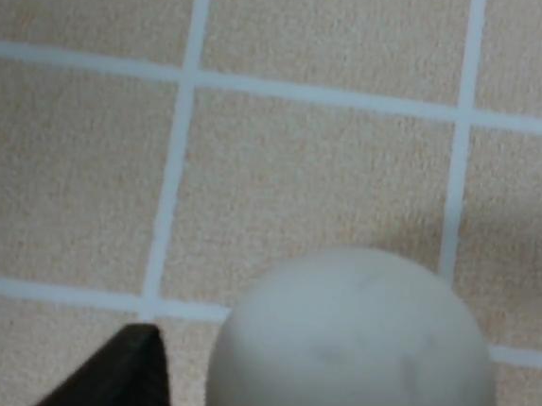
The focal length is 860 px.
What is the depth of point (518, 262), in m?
0.14
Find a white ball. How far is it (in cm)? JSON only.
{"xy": [351, 387], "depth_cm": 10.2}
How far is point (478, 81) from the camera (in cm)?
15.0
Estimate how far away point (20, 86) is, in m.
0.15
